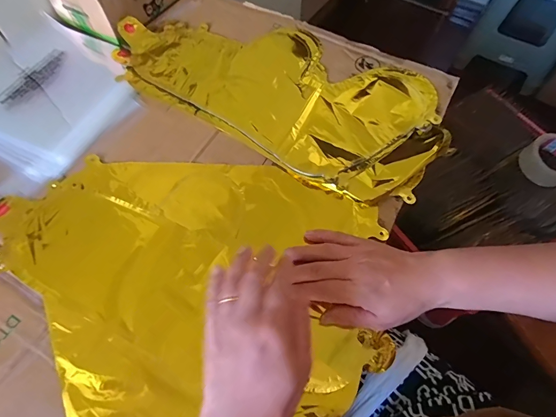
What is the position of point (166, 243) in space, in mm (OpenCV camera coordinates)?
(-121, 38, 376)

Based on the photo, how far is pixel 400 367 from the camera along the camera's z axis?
19.83 inches

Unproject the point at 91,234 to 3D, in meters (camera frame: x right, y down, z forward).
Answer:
(-0.205, 0.029, 0.383)

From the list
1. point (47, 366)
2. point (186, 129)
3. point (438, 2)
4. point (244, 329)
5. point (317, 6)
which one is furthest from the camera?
point (438, 2)

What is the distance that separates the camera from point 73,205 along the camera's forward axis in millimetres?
398

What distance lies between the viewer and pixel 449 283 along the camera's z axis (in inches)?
12.66

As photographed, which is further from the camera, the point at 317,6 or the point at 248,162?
the point at 317,6

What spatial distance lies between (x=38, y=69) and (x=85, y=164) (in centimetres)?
19.5

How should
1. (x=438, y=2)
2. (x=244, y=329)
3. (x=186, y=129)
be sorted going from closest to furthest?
(x=244, y=329), (x=186, y=129), (x=438, y=2)

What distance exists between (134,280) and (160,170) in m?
0.132

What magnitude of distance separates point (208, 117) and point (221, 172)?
8.6 centimetres

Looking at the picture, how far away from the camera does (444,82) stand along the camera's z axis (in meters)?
0.505

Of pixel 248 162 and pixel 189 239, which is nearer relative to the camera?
pixel 189 239

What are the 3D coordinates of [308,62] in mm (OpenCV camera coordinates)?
(45, -214, 515)

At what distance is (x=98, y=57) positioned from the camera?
57.7cm

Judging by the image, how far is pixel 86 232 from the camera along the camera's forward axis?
0.384m

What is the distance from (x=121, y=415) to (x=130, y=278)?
124 millimetres

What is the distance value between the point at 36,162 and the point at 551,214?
87.3 centimetres

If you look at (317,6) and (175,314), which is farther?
(317,6)

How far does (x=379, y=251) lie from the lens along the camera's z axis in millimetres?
343

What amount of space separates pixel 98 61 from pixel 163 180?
31.9cm

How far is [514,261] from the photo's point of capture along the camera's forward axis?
33.1cm

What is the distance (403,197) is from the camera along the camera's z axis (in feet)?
1.353
